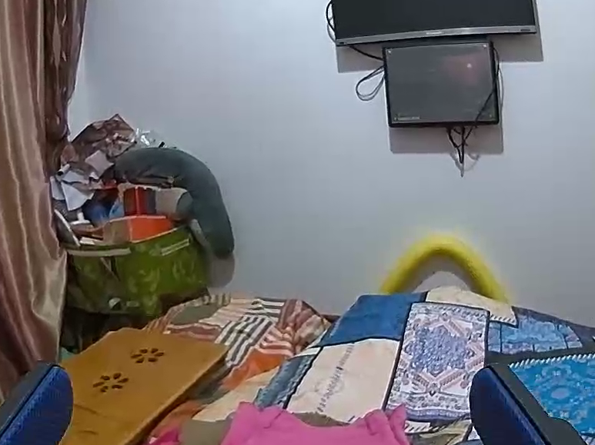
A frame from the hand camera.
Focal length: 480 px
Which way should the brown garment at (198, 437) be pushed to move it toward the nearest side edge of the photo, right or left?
left
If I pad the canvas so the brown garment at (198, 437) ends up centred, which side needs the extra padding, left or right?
left
